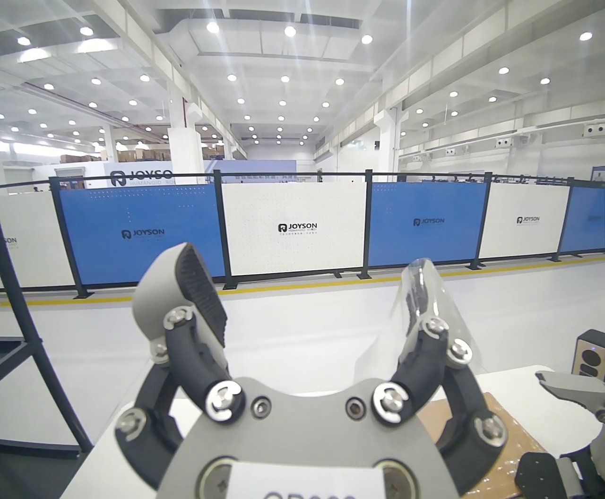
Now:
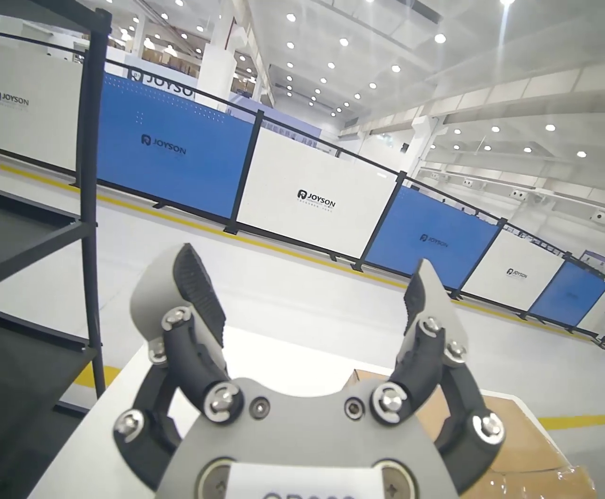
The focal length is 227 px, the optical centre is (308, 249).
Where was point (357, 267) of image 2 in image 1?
[364, 275]
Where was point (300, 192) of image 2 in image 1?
[280, 226]
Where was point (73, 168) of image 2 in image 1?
[73, 282]
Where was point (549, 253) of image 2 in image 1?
[551, 186]
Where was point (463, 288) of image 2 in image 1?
[480, 255]
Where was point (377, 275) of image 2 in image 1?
[387, 276]
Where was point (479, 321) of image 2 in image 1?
[511, 284]
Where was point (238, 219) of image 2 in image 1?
[233, 273]
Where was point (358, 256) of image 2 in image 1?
[360, 264]
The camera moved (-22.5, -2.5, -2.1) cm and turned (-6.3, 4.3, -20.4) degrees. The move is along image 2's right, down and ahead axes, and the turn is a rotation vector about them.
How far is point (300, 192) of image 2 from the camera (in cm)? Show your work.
Match in image 1: (280, 226)
Lens distortion: small
Without the rotation = (280, 226) rotated by (6.3, -4.3, 20.4) degrees = (277, 189)
Parallax in x = 277 - 300 = -23 px
Pixels from centre = 277 - 308 = -31 px
Depth = (focal length * move right - pixels from centre * move ahead) / parallax = (227 * (-22.5) - (-31) * (-2.1)) / (-23) = (-5107.5 - 65.1) / (-23) = -5172.6 / (-23) = 224.9 cm
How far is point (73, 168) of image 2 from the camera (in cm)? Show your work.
Match in image 1: (73, 282)
Lens distortion: too large to triangulate
Depth by eye ≈ 189.8 cm
